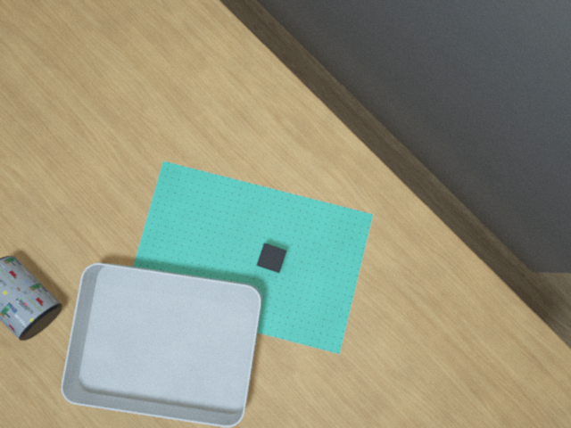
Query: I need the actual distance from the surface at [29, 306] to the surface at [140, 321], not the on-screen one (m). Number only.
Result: 0.16
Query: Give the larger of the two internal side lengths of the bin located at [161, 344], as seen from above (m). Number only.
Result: 0.26
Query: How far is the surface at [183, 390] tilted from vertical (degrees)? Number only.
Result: 90
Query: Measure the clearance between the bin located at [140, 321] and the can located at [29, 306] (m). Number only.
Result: 0.03
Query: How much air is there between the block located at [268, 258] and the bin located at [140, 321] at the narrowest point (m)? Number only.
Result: 0.03
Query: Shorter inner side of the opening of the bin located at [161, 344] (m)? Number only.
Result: 0.20
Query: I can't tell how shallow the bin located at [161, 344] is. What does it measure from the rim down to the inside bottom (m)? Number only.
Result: 0.06
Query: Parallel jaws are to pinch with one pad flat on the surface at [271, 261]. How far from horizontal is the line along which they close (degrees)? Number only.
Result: 90
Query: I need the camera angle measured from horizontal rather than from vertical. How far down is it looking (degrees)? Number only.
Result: 84
